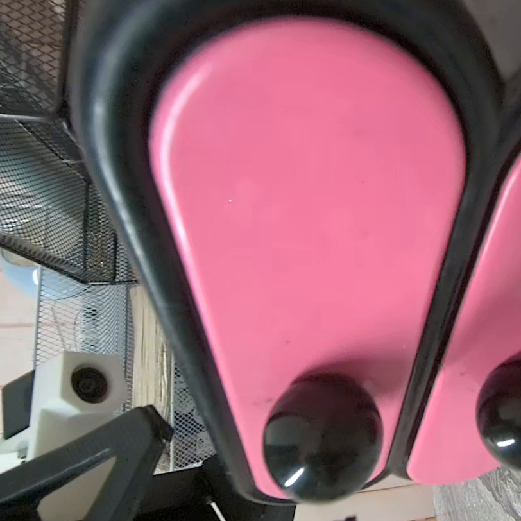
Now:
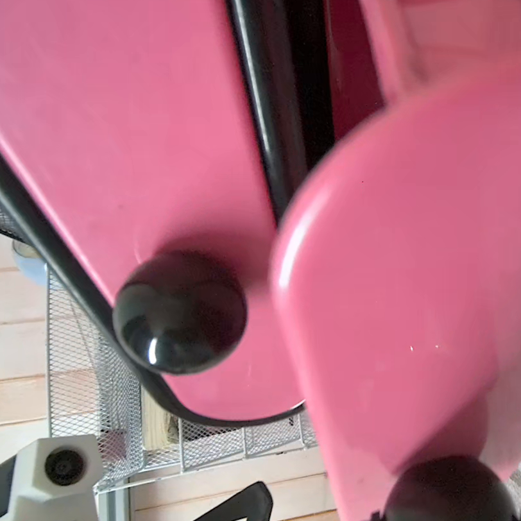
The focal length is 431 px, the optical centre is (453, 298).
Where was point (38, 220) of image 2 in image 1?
[203, 350]
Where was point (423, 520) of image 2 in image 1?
moved
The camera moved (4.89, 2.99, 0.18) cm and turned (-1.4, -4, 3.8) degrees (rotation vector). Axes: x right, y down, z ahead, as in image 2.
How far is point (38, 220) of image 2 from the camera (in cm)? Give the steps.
Match in image 1: (203, 350)
Lens distortion: small
Corrected for the turn = (203, 350) rotated by (1.4, 4, -3.8) degrees = (246, 352)
Disparity in x = 246 - 38 = 208 px
Pixels from centre = 246 - 453 = -207 px
Depth = (focal length × move right - pixels from centre × move ahead) / disparity = (431 × 4.89 - (-207) × 0.18) / 208 = (2107.59 - (-37.26)) / 208 = 2144.85 / 208 = 10.3 cm
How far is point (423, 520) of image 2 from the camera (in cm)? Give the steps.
Match in image 1: it moved, so can't triangulate
Depth ≈ 8.3 cm
